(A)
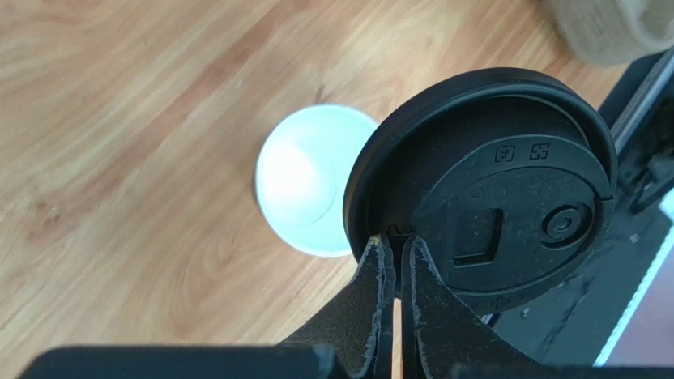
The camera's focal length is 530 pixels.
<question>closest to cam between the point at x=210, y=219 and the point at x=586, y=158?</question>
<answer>point at x=586, y=158</answer>
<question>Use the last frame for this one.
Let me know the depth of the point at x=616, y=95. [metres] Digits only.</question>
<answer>0.511</answer>
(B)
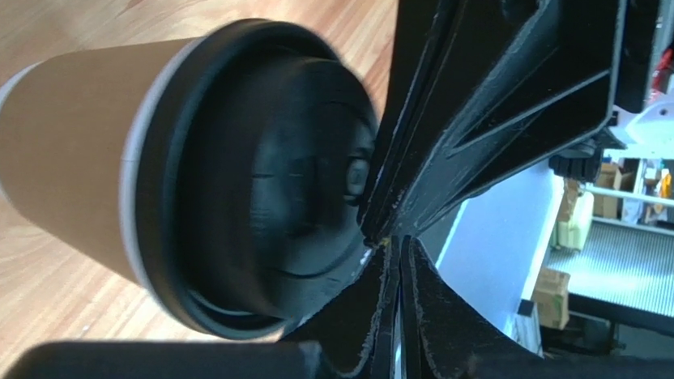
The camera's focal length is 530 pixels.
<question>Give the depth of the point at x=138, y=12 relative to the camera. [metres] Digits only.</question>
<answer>0.217</answer>
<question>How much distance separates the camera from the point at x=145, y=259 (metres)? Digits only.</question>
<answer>0.128</answer>
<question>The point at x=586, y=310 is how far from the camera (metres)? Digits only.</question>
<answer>3.990</answer>
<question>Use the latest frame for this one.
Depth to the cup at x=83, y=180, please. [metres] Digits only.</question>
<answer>0.138</answer>
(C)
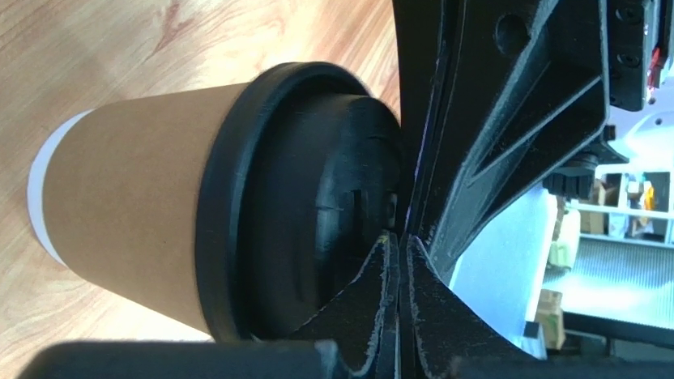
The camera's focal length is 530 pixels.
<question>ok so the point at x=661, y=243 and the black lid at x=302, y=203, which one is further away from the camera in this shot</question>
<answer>point at x=661, y=243</answer>
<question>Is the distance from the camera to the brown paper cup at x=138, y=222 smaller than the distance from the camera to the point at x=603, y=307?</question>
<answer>Yes</answer>
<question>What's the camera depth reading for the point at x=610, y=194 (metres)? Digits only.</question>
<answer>4.202</answer>
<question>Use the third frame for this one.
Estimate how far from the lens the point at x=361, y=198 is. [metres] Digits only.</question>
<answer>0.138</answer>
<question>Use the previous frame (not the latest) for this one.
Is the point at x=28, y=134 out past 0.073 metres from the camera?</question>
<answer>Yes</answer>
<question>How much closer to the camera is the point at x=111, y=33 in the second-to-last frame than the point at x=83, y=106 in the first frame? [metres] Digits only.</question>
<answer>0.146</answer>
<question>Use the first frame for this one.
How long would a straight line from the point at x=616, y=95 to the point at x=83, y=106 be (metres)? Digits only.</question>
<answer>0.477</answer>
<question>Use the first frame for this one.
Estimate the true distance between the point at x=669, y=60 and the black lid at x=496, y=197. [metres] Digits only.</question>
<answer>0.516</answer>
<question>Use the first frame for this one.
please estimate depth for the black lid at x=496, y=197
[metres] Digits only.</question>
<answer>0.145</answer>
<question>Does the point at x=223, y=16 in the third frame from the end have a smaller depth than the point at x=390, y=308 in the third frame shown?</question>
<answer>No</answer>
